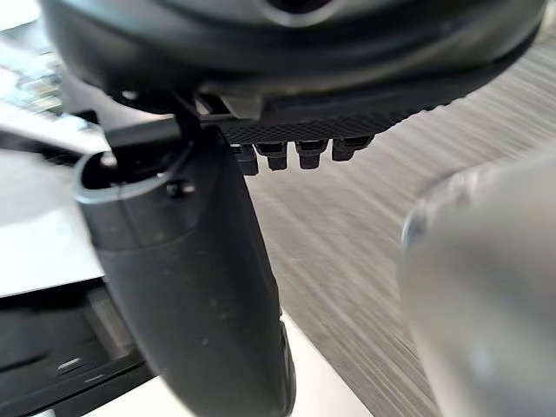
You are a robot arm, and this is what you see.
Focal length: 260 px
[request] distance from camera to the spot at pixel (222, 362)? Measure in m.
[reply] It's about 0.066 meters away.
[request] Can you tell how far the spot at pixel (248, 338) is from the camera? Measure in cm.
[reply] Somewhere near 6.8 centimeters.
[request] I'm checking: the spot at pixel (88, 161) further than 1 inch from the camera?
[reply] yes
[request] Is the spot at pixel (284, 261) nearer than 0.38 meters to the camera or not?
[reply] no
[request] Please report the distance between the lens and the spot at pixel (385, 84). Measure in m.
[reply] 0.047 meters from the camera.
